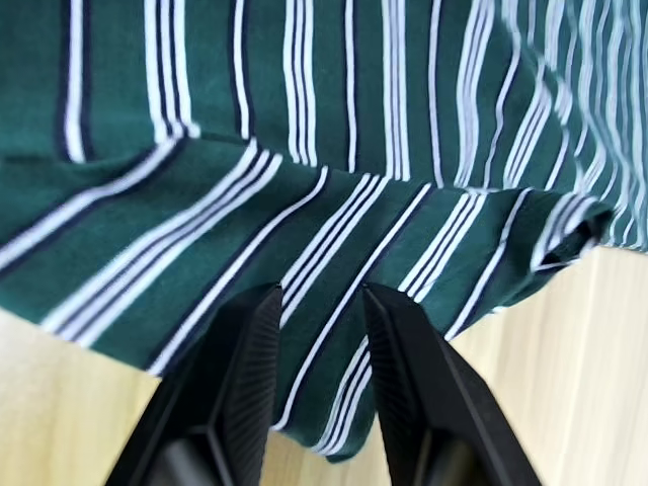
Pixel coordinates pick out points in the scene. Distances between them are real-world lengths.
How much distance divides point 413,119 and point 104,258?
12.9cm

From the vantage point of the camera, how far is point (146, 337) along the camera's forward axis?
9.3 centimetres

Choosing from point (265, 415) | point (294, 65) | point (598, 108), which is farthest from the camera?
point (598, 108)

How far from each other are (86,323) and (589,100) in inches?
10.93

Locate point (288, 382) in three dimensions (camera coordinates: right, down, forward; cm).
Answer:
(-1.3, 4.4, 11.0)

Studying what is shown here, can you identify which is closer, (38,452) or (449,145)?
(38,452)

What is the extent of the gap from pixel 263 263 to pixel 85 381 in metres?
0.06

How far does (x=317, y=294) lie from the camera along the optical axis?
0.11 m

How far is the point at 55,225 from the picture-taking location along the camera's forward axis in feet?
0.28

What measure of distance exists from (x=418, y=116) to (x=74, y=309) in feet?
0.48

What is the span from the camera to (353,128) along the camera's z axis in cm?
12.4

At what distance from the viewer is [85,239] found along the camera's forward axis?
0.290 ft

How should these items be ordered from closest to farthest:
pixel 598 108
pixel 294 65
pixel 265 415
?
pixel 265 415 → pixel 294 65 → pixel 598 108

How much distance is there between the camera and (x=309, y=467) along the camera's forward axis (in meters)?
0.11

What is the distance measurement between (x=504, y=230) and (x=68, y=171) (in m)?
0.17

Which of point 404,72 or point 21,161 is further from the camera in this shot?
point 404,72

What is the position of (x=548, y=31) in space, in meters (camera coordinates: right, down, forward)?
(0.122, -0.125, 0.165)

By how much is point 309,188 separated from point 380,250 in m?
0.04

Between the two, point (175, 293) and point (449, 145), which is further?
point (449, 145)

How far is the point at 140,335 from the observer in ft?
0.30

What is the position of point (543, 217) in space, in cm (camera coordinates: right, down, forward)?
(10.3, -2.0, 14.5)

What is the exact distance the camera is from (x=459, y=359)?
0.210 ft

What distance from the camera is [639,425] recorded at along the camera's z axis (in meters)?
0.24
